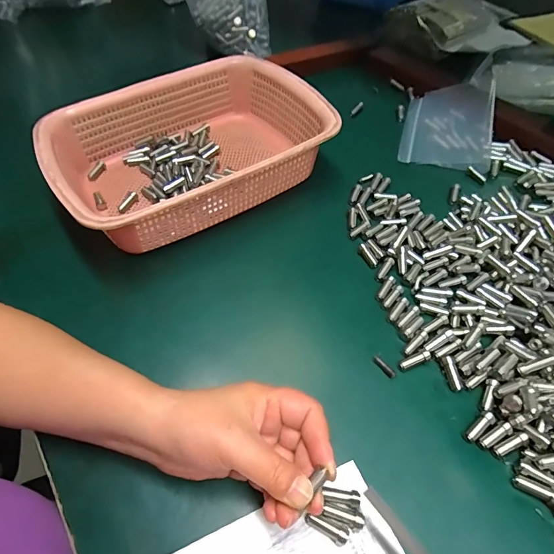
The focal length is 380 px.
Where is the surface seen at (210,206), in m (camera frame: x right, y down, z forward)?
(-0.068, -0.070, 0.378)

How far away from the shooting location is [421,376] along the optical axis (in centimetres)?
31.4

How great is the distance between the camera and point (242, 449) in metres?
0.21

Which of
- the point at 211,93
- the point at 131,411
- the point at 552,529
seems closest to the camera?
the point at 131,411

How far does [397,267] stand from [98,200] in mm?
333

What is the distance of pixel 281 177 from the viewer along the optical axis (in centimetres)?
41.3

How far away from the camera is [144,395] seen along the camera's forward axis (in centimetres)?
23.4

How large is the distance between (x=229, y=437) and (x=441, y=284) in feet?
0.84

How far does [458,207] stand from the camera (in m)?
0.44

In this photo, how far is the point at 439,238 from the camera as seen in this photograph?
1.321 feet

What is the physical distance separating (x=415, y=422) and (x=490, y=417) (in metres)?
0.05

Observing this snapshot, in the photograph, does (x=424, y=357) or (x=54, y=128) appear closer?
(x=424, y=357)

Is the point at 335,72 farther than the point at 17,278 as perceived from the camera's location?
Yes

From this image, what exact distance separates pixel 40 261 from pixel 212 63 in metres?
0.33

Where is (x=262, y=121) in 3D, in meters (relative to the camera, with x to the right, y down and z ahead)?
(-0.022, -0.218, 0.539)

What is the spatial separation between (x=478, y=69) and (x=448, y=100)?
134mm

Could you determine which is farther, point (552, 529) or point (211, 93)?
point (211, 93)

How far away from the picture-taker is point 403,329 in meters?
0.34

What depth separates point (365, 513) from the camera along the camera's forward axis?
9.81 inches

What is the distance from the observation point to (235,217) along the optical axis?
16.67 inches

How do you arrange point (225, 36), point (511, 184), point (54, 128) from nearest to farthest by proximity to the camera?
point (54, 128) < point (511, 184) < point (225, 36)

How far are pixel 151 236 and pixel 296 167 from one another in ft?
0.56

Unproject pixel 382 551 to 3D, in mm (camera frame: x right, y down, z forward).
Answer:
(67, 177, 240)
